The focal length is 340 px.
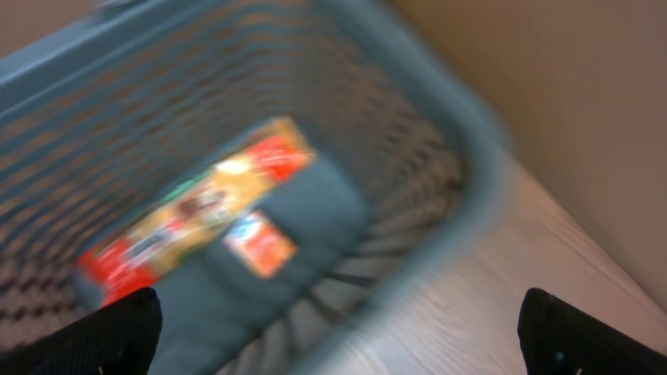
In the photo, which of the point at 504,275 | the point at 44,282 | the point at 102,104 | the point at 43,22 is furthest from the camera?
the point at 43,22

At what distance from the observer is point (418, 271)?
0.735ft

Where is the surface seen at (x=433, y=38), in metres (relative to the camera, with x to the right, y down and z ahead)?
(0.170, -0.263, 0.587)

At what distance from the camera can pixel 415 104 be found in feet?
0.901

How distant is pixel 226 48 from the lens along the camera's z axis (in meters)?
0.338

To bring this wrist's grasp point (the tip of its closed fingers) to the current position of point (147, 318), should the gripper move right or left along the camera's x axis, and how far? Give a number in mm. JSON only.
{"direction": "left", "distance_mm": 48}

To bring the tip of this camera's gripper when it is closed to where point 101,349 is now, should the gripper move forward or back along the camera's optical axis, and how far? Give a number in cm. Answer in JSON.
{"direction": "back", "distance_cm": 2.4}

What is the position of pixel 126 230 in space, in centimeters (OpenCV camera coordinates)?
(-25.4, 5.1, 40.9)

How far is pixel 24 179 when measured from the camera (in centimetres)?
30.0

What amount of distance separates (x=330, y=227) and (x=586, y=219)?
416 millimetres

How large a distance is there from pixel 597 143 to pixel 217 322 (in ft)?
1.815

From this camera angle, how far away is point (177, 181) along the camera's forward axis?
1.474 feet

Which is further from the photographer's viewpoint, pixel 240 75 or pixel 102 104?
pixel 240 75

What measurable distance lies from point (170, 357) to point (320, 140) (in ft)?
1.090

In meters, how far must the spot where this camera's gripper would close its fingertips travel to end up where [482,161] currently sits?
0.187

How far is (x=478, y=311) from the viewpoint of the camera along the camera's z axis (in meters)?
0.488

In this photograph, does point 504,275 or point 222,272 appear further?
point 504,275

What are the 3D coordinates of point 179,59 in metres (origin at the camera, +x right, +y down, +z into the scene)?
(-0.145, -0.120, 0.314)

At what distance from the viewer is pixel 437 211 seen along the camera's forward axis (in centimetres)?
27.5

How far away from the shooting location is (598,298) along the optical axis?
1.677 ft

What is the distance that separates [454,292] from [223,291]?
1.064 feet

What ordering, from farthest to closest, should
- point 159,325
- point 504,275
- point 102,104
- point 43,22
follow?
point 43,22, point 504,275, point 102,104, point 159,325

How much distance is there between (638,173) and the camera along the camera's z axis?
0.431m

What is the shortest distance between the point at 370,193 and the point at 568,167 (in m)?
0.318

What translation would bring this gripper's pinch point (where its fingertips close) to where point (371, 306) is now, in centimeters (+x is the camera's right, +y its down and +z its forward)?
(2.4, 4.1, 11.8)

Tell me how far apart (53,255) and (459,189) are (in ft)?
1.462

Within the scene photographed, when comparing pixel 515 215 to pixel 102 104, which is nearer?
pixel 102 104
